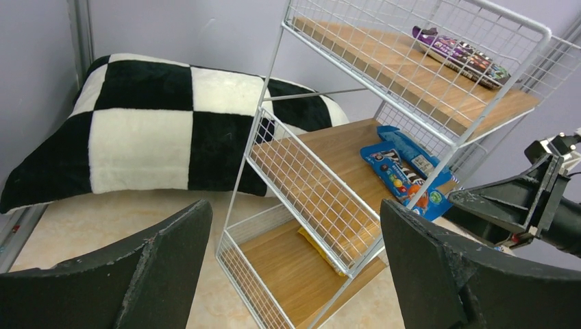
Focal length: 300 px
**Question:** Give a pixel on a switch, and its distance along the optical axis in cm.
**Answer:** I can't answer that: there isn't a switch in the photo.

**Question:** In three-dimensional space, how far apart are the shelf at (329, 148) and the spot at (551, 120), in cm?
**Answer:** 81.8 centimeters.

